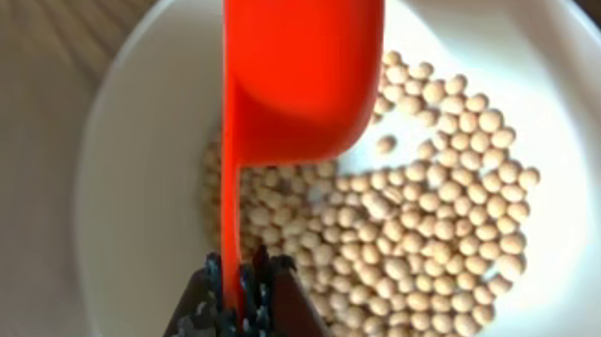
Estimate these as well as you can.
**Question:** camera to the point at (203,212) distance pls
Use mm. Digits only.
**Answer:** 238

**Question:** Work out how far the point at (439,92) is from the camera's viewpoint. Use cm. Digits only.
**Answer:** 21.7

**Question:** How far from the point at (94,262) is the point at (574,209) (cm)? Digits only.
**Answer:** 14.8

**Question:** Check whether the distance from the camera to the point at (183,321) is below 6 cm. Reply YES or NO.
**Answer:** NO

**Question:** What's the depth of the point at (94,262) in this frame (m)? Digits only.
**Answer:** 0.197

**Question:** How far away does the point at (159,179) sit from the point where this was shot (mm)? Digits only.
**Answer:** 220

